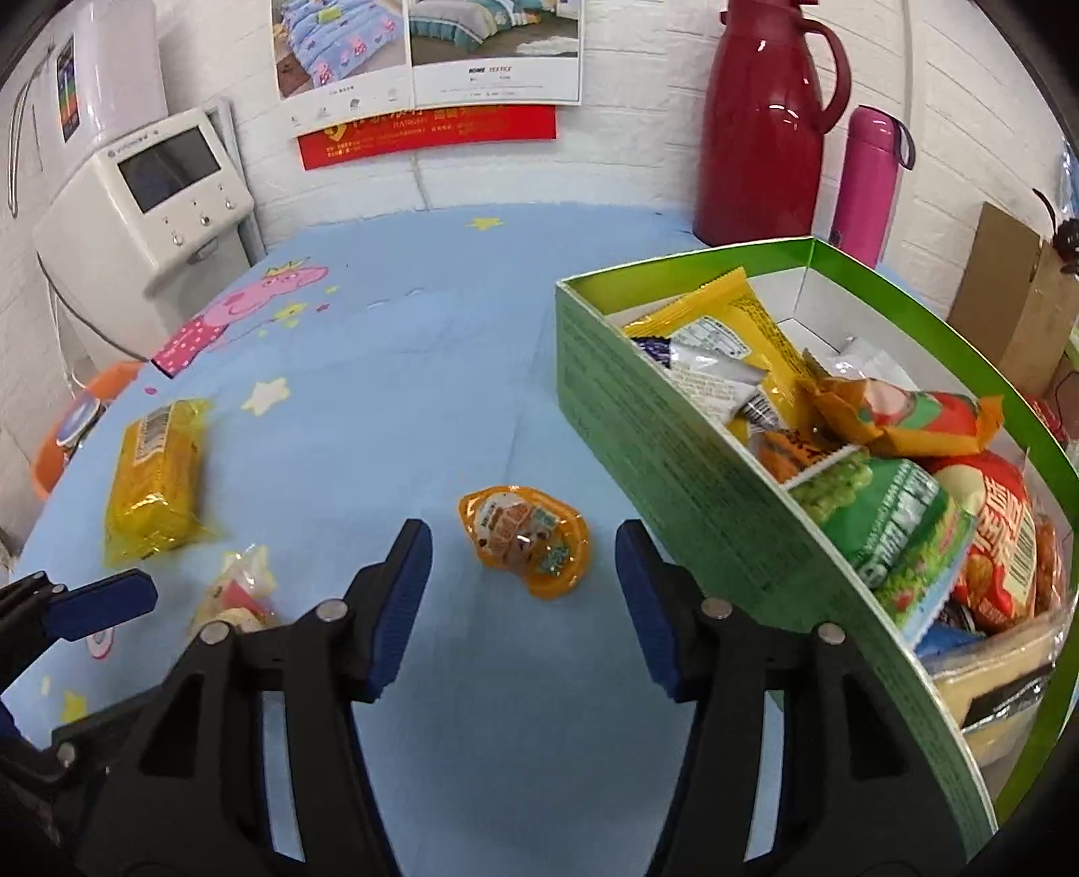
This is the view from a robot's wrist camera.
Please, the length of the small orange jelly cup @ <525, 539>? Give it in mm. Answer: 51 millimeters
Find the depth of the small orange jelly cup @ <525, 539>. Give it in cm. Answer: 13.2 centimeters
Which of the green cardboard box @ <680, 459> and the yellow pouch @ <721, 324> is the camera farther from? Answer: the yellow pouch
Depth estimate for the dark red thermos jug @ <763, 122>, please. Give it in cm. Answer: 25.3 centimeters
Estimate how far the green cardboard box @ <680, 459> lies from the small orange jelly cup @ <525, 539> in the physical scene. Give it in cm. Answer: 5.5 centimeters
